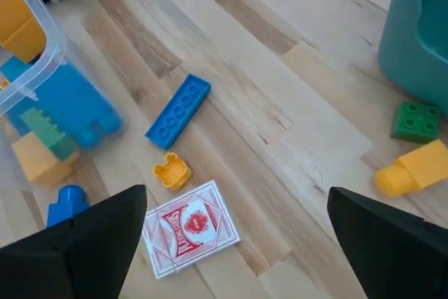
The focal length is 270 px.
If a gradient fades the image to black at its top edge, which of the yellow block at (x=430, y=164) or the pink-white card at (x=190, y=231) would be dimmed more?
A: the pink-white card B: the yellow block
B
Which side should I shove the yellow block at (x=430, y=164) from, left or right, so it slides out of the frame across the more distant side edge?
A: left B: right
B
If the yellow block at (x=430, y=164) and the pink-white card at (x=190, y=231) swapped places, would the yellow block at (x=430, y=164) end up farther right in the picture?
A: no B: yes
A
If the image is revealed gradually from the bottom up, which of the pink-white card at (x=190, y=231) or the yellow block at (x=430, y=164) appears last?
A: the yellow block B: the pink-white card
A
